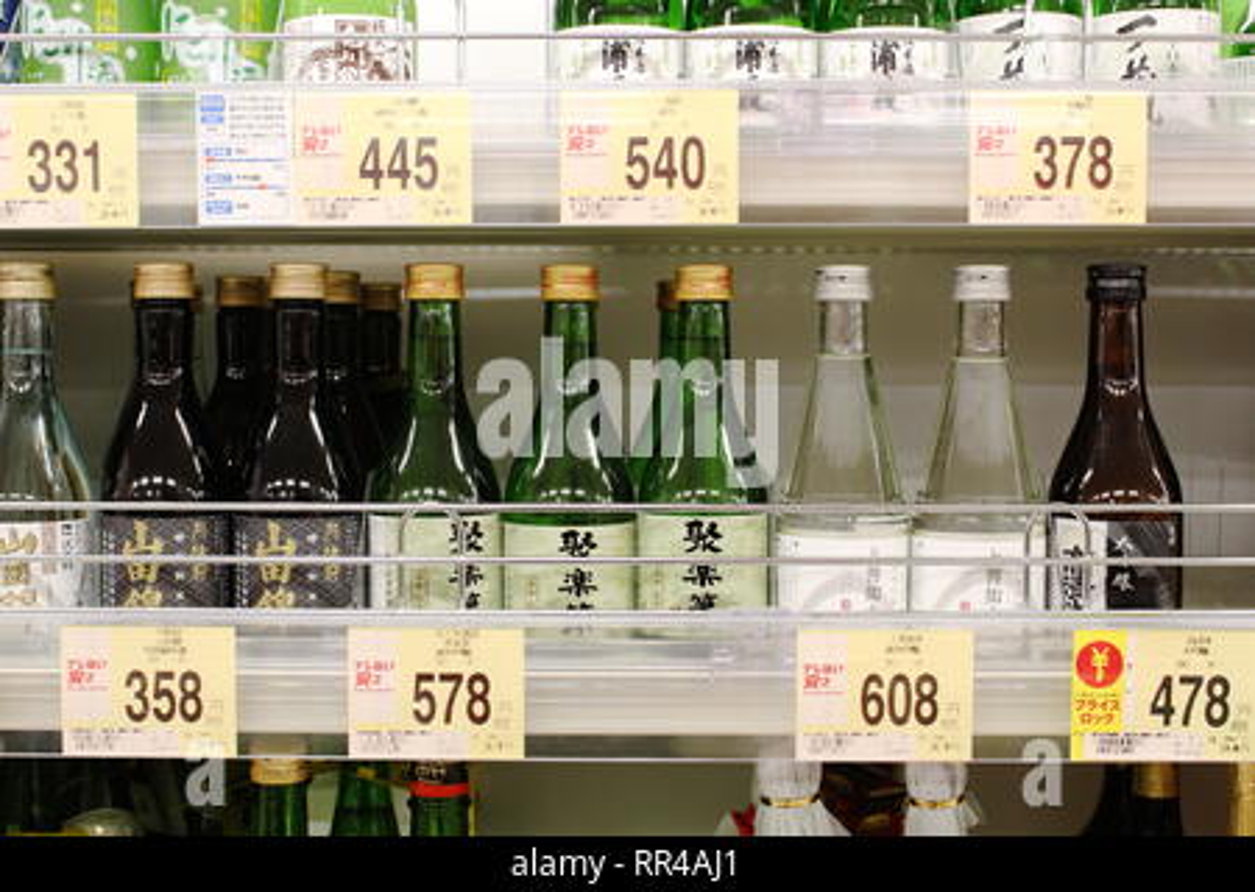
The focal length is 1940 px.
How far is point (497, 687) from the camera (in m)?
0.82
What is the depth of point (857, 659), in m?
0.82
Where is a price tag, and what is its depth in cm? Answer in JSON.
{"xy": [149, 692], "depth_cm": 82.7}
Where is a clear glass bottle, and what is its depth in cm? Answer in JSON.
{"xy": [843, 469], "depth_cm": 99.9}
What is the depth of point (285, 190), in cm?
81.9
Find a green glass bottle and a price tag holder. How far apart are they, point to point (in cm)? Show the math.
Green glass bottle: at (701, 469), depth ≈ 102.0 cm
Price tag holder: at (383, 160), depth ≈ 81.7 cm
Offset across the image ≈ 19.5 cm
Depth offset = 102.0 - 81.7 = 20.3 cm
Total distance = √(offset across the image² + depth offset²) = √(19.5² + 20.3²) = 28.1 cm
